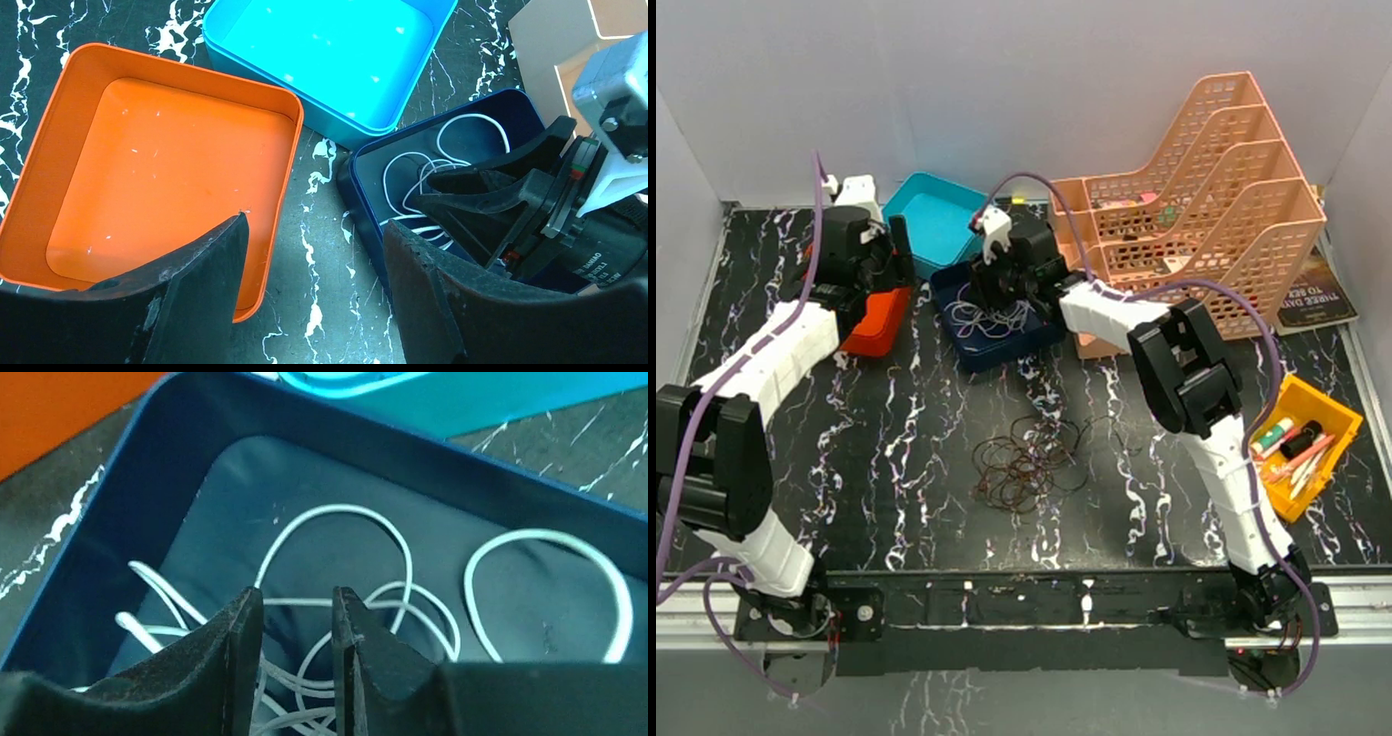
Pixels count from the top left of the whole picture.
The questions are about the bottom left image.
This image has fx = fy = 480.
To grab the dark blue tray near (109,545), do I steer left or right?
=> left
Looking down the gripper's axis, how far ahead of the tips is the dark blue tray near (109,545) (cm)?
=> 1.4
